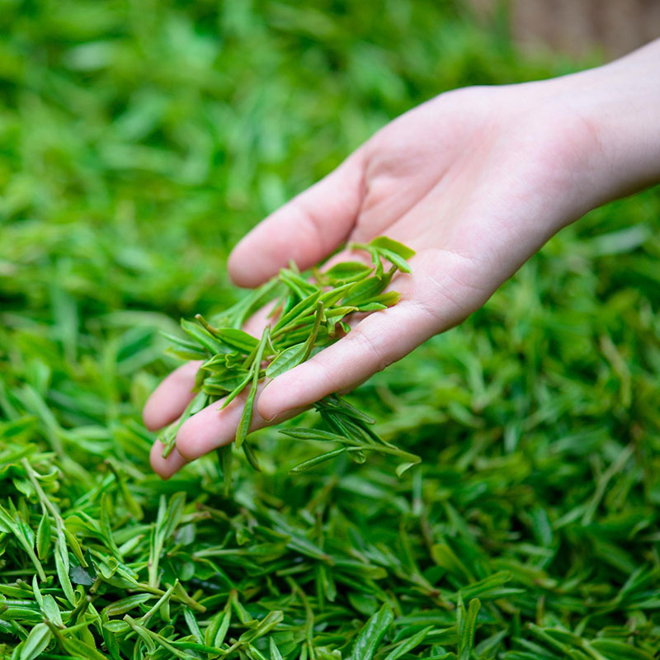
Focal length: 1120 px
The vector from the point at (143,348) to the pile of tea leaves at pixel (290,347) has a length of 131 mm.
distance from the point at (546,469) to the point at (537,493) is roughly 10 mm
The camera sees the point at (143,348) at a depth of 450 mm.
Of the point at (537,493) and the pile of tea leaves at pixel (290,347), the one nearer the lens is the pile of tea leaves at pixel (290,347).
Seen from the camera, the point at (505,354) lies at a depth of 457 mm.
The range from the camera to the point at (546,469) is 416 mm.
